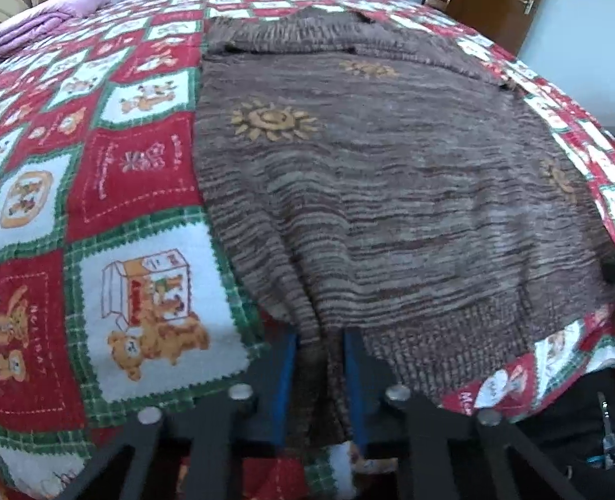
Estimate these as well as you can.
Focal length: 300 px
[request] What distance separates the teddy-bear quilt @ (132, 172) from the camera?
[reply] The picture puts the teddy-bear quilt @ (132, 172) at a depth of 0.151 m.
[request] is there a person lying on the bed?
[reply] No, nobody's on it.
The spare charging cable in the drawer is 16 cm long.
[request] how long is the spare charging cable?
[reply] 16 cm
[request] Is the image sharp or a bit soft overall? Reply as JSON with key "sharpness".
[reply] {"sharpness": "a bit soft"}
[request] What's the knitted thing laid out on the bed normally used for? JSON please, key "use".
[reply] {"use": "worn as clothing to keep warm"}
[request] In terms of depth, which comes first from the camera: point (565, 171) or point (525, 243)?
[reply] Between point (565, 171) and point (525, 243), the lens is nearest to point (525, 243).
